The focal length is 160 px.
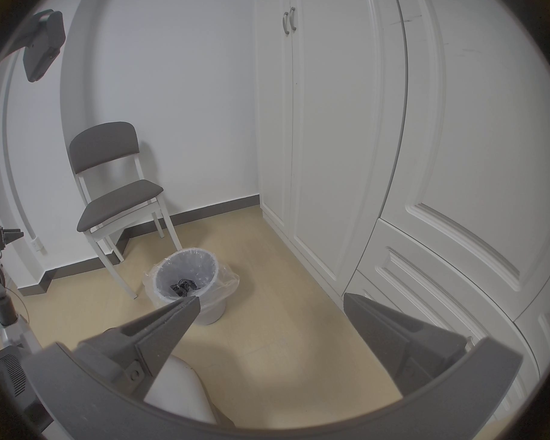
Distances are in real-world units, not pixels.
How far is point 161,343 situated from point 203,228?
43.86 inches

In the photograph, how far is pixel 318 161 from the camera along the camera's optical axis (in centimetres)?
47.9

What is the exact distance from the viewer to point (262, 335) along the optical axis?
1.626ft

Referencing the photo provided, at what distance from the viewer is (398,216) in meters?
0.29

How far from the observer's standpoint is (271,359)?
421 millimetres

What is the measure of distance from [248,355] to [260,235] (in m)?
0.68

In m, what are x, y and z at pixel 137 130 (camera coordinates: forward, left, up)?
(0.670, 0.841, 0.558)

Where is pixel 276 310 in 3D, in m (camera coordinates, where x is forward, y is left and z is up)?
(0.583, -0.009, -0.369)

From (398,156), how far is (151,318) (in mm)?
407

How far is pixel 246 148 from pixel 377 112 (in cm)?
96.3

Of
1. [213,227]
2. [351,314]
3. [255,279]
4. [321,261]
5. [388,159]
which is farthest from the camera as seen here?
[213,227]

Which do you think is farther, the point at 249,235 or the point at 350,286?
the point at 249,235

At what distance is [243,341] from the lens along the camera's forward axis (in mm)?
471

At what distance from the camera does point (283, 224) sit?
33.09 inches

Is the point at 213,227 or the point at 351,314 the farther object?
the point at 213,227

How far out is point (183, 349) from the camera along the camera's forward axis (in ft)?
1.35

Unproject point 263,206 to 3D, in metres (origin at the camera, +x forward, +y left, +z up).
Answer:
(1.061, 0.081, 0.091)

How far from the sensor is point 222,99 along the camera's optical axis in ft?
2.72

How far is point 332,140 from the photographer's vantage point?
0.40 metres

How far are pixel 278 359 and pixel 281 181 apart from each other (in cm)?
73.0

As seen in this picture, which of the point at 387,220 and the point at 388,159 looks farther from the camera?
the point at 387,220

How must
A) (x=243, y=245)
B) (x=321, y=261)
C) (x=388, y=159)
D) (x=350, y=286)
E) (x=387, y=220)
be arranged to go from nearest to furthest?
(x=388, y=159) < (x=387, y=220) < (x=350, y=286) < (x=321, y=261) < (x=243, y=245)

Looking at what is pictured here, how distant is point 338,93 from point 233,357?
0.87 m
